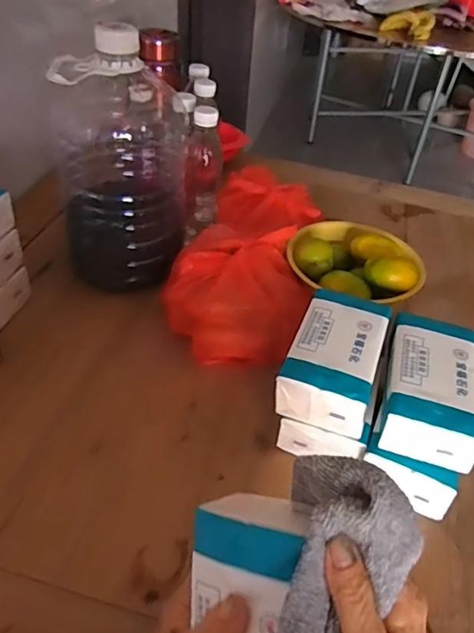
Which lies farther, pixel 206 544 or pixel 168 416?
pixel 168 416

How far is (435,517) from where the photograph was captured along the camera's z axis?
0.53 metres

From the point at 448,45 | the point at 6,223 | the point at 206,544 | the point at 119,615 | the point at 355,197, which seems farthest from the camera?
the point at 448,45

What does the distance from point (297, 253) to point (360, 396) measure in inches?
10.05

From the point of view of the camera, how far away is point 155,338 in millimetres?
682

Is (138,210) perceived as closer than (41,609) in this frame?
No

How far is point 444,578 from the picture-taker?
48.9cm

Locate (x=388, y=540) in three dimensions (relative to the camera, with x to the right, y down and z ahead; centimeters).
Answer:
(8.0, 11.8, 28.3)

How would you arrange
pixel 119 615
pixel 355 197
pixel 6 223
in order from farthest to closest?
pixel 355 197 → pixel 6 223 → pixel 119 615

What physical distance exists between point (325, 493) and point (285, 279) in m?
0.39

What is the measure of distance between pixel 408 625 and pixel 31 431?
428 mm

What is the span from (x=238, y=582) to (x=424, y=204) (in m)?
0.88

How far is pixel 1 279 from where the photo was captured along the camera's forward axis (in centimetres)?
65.9

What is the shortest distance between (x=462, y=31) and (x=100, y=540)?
2618 mm

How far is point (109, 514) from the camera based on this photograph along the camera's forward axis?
521 millimetres

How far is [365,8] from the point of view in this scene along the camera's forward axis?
2.40m

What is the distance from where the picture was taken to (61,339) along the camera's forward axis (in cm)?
67.2

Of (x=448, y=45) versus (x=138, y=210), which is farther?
(x=448, y=45)

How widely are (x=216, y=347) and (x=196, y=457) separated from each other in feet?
0.45

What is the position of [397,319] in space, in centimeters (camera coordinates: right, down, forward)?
(18.2, 0.4, 59.4)

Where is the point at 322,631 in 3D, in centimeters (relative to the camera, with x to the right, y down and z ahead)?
(4.6, 16.7, 28.9)

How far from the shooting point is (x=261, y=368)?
65.8 cm

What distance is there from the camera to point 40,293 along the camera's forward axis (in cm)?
74.2
